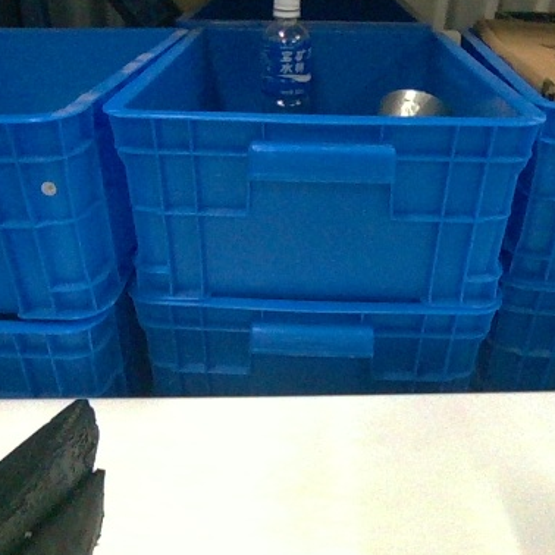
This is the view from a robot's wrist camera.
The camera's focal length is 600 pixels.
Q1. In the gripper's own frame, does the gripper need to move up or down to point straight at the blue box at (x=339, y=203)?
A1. Down

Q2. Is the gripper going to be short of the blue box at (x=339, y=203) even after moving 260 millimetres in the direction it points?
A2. Yes

